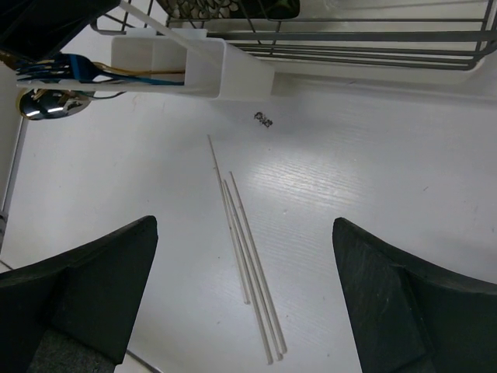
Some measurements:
Robot, how far forward along the tool axis is the pale slender chopstick at (x=268, y=298) from your fingertips?
Answer: Around 5.2 centimeters to go.
Would the gripper have to move left or right to meet the pale slender chopstick at (x=268, y=298)?
Answer: Right for the pale slender chopstick at (x=268, y=298).
